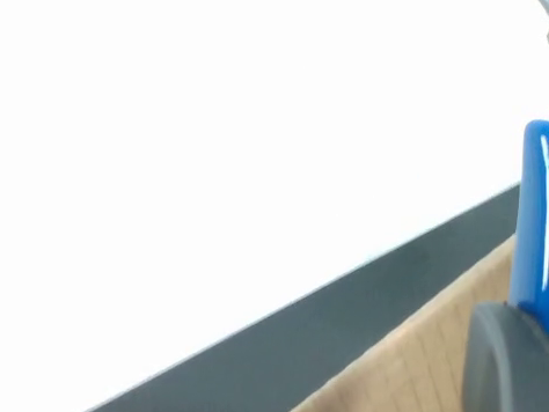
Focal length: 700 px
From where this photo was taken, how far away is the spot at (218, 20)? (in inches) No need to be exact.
The camera is separated from the spot at (218, 20) by 17 inches.
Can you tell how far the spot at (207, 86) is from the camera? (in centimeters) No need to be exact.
From where the picture was taken, the spot at (207, 86) is about 44 centimeters away.
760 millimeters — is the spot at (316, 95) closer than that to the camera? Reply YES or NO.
YES
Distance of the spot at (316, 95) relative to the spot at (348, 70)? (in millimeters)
The direct distance between the spot at (348, 70) and the spot at (316, 95) works out to 28 millimeters.
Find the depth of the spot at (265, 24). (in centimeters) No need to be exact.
The distance from the camera to the spot at (265, 24) is 44 centimeters.
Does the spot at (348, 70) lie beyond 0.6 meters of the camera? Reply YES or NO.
NO
